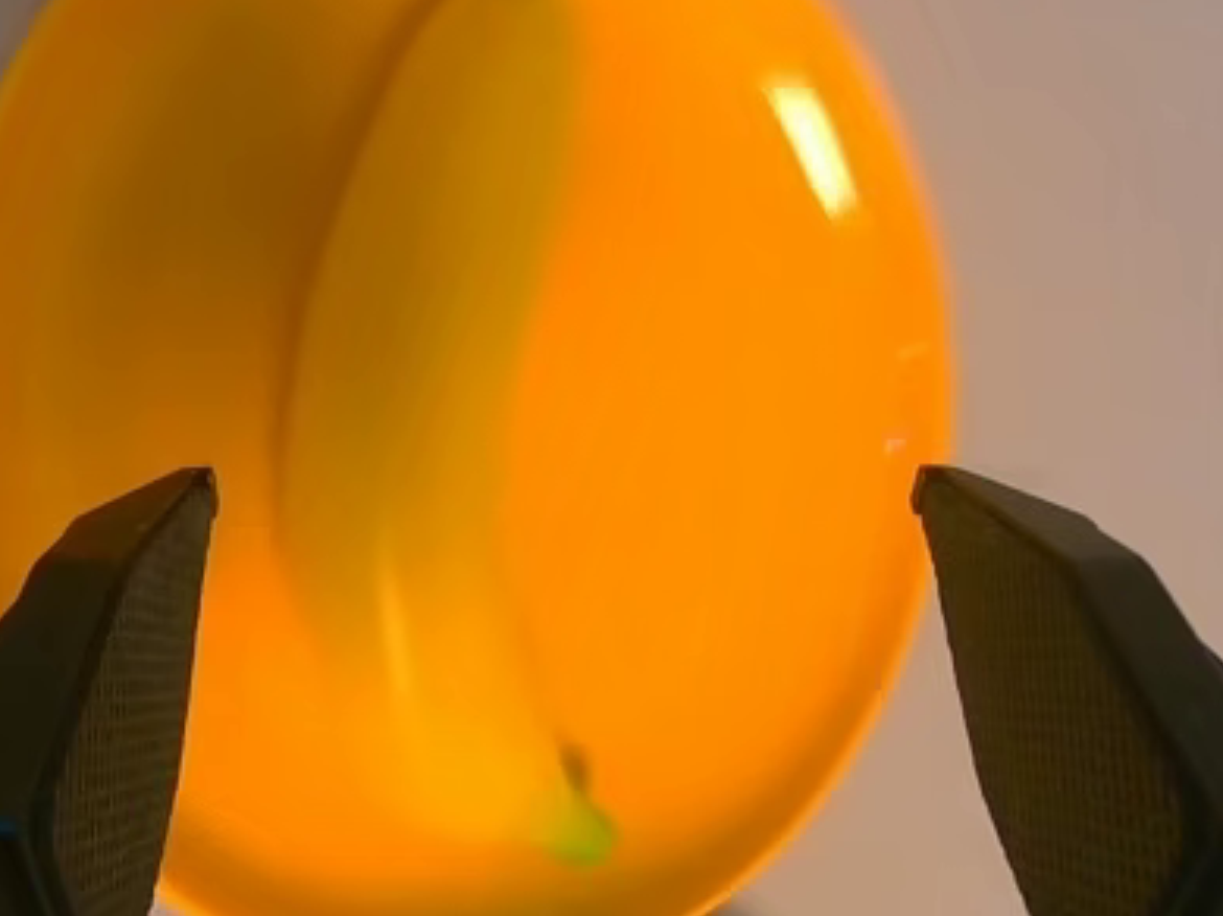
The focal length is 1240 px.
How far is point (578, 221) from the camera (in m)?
0.23
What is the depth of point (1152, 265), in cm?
32.7
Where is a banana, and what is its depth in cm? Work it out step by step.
Position in the image: (428, 280)
Edges: (415, 24), (454, 835)
Apparent size = √((454 - 415)² + (835 - 24)²) = 812 px
Actual size ≈ 14.1 cm
Depth = focal length · actual size / apparent size = 1240 · 14.1 / 812 = 21.5 cm
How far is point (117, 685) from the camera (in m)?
0.10
